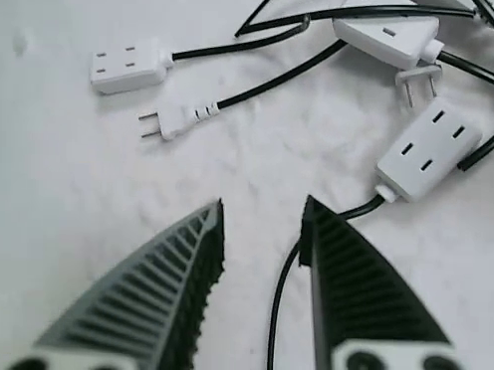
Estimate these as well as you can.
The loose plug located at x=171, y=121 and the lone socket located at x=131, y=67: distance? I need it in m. 0.046
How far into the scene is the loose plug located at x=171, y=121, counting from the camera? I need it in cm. 28.5
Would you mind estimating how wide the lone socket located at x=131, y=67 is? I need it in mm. 28
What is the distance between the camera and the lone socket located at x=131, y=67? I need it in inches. 11.6
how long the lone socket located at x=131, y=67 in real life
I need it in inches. 2.2
